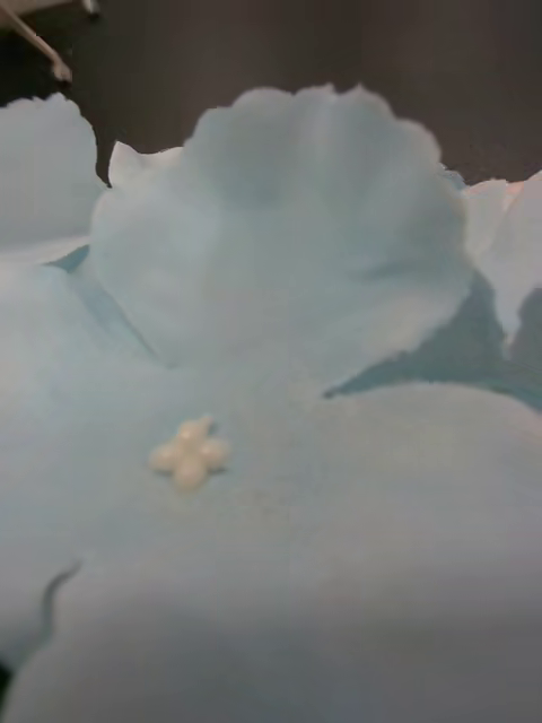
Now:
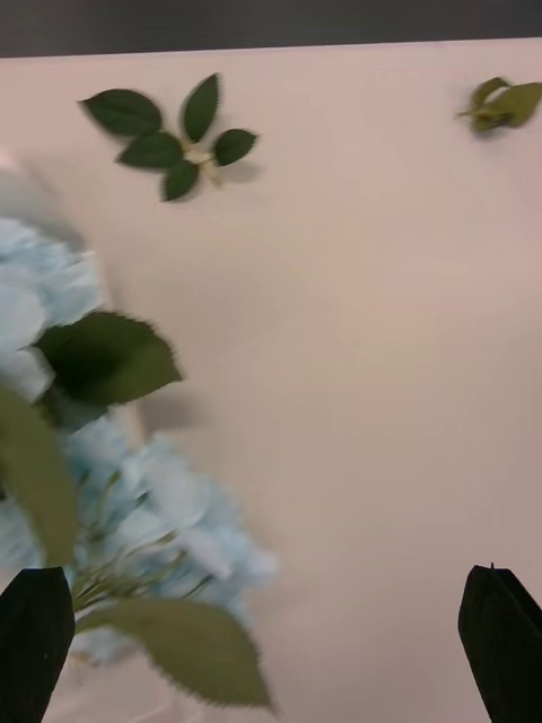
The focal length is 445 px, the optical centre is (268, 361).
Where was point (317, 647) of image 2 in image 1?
out of view
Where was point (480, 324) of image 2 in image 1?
out of view
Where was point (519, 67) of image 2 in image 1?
out of view
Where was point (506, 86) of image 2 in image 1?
out of view
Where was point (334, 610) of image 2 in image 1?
out of view
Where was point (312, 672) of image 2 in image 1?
out of view
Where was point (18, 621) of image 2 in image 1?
on the gripper
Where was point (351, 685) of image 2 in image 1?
out of view
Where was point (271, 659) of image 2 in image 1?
out of view
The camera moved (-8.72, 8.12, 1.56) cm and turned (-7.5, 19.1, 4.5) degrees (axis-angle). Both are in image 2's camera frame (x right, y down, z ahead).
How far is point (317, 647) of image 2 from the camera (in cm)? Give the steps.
Same point in image 1: out of view, so can't triangulate
Depth by eye ≈ 32.6 cm
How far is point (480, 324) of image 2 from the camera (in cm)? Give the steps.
Same point in image 1: out of view, so can't triangulate
Depth by eye ≈ 42.9 cm
